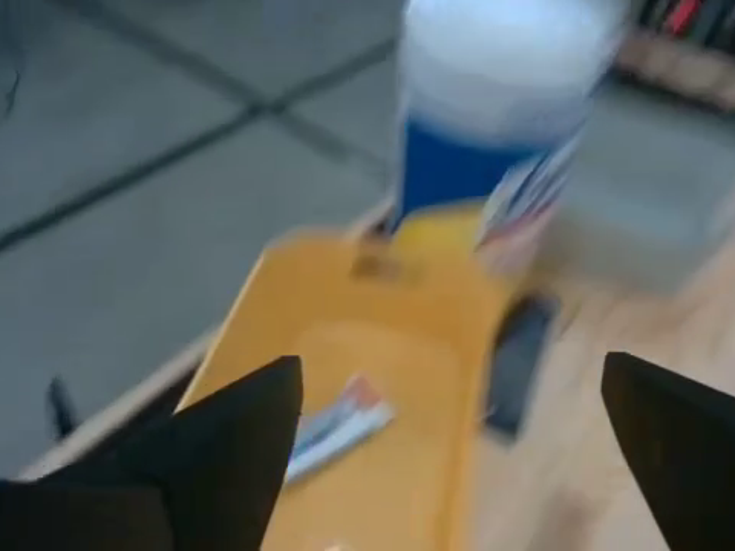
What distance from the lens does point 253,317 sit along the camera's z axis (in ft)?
0.936

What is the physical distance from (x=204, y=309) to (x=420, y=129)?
1.287 metres

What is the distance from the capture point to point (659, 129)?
0.410 meters

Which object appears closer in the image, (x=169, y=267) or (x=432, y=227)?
(x=432, y=227)

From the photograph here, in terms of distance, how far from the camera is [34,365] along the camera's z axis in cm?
133.2

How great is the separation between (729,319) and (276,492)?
40.2 cm

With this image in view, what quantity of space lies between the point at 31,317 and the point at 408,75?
152.3 cm

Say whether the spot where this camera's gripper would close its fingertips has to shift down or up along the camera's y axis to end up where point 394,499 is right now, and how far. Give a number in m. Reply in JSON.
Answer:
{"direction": "down", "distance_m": 0.105}

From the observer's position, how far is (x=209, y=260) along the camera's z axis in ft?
5.109

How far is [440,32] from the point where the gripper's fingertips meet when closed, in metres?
0.172

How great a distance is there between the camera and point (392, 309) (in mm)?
337

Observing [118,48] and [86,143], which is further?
[118,48]

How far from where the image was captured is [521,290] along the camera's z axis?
1.156 ft

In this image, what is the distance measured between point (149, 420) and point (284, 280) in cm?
11.1

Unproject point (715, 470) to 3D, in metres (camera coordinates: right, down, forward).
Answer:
(0.052, 0.029, 0.068)

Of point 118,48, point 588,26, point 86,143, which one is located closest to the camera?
point 588,26

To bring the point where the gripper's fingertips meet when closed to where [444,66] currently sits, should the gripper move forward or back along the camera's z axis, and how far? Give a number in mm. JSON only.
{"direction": "forward", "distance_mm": 118}

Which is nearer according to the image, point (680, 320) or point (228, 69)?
point (680, 320)

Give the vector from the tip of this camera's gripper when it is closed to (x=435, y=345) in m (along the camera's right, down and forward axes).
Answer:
(0.027, 0.028, 0.229)

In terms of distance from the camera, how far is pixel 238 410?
0.078 m

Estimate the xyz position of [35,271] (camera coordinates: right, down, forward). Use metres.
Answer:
(-0.968, -0.011, 1.539)

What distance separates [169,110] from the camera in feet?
6.907

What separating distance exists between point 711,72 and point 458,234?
1.863 feet

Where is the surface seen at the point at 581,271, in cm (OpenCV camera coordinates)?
(17.6, -0.3, 39.3)

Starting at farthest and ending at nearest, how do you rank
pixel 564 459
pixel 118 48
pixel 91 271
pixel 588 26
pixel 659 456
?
pixel 118 48
pixel 91 271
pixel 564 459
pixel 588 26
pixel 659 456

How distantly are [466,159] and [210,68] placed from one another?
94.52 inches

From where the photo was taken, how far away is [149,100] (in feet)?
7.106
